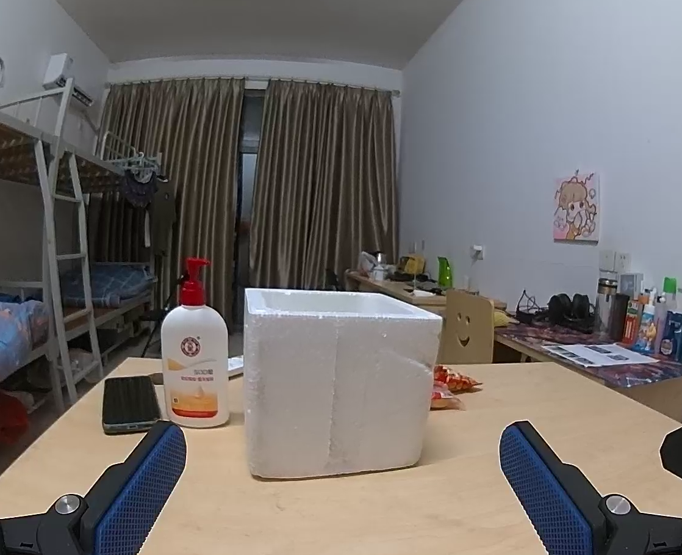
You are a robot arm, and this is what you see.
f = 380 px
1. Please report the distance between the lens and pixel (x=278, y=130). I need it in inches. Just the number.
143.9
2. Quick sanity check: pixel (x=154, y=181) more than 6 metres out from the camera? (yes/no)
no
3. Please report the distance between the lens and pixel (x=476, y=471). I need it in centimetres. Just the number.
33.9
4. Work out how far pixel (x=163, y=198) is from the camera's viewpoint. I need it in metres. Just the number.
3.223
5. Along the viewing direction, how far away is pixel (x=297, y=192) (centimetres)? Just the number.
372.6
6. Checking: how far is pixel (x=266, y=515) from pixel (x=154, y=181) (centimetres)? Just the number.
297.8
